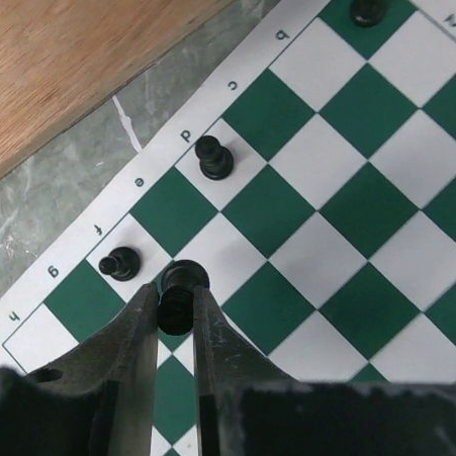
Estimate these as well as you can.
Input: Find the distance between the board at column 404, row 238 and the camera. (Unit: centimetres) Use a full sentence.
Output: Along the camera's viewing axis, the board at column 404, row 238 is 22.5cm out.
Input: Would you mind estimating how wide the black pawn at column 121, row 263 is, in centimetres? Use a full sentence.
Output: The true width of the black pawn at column 121, row 263 is 1.8cm.
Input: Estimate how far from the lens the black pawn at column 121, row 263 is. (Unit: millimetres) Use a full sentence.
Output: The black pawn at column 121, row 263 is at a depth of 232mm.
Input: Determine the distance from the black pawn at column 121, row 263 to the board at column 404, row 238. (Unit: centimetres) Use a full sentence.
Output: The board at column 404, row 238 lies at a distance from the black pawn at column 121, row 263 of about 14.8cm.
